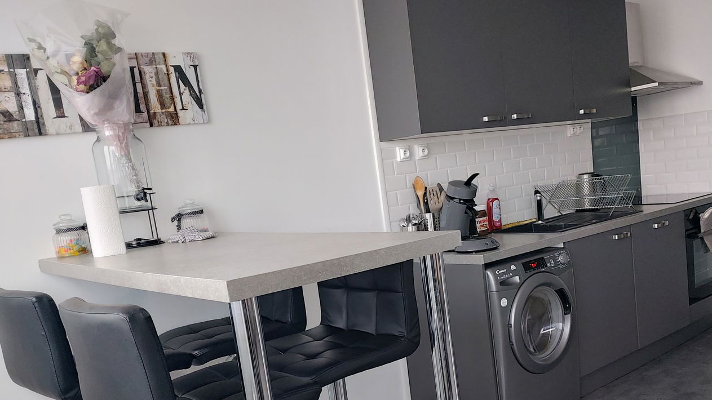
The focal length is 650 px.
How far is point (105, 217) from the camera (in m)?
2.045
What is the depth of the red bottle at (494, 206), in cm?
368.1
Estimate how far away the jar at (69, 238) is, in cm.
226.3
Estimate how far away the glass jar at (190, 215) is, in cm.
246.3
